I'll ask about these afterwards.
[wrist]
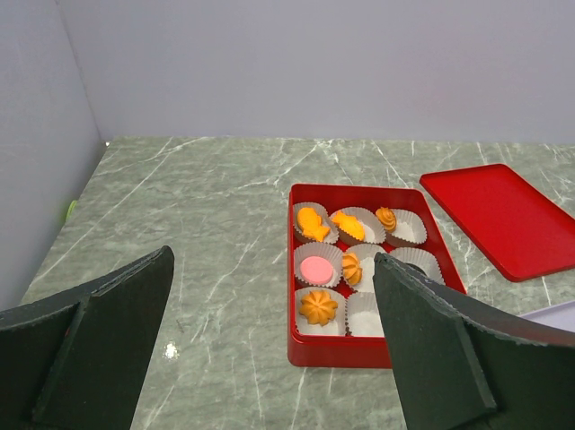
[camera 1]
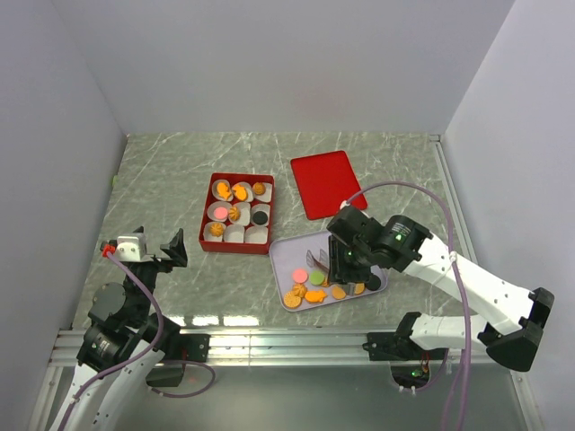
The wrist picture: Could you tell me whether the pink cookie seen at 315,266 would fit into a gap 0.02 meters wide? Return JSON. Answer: {"estimate": false}
